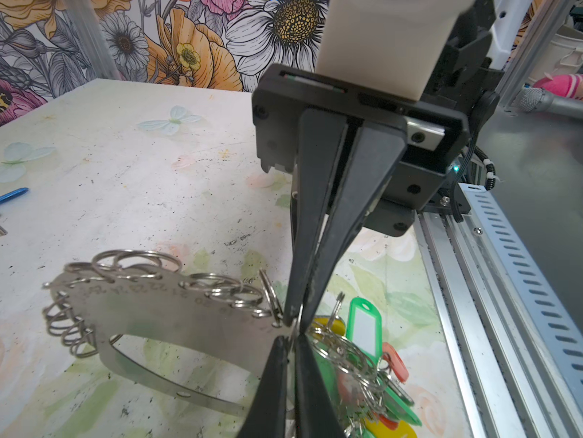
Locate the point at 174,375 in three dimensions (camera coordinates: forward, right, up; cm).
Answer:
(20.0, -9.3, -11.5)

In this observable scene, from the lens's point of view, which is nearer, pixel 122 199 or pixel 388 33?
pixel 388 33

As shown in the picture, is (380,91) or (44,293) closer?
(380,91)

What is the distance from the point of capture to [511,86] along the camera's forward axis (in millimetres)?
548

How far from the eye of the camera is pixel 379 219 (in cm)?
14.4

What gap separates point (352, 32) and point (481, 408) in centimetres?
26.5

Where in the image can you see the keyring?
[178, 314]

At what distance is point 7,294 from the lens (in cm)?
23.9

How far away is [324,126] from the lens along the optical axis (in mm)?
101

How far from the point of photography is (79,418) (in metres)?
0.181

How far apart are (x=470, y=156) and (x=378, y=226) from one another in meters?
0.266

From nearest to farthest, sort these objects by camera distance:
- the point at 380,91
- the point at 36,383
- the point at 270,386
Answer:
the point at 270,386
the point at 380,91
the point at 36,383

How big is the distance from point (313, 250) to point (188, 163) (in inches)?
14.08

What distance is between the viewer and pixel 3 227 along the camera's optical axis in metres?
0.292

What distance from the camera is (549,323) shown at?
0.781ft

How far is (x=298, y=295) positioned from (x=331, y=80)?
94mm

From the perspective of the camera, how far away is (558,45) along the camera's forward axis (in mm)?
568

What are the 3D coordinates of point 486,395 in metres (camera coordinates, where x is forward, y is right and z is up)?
(0.200, 0.156, -0.132)
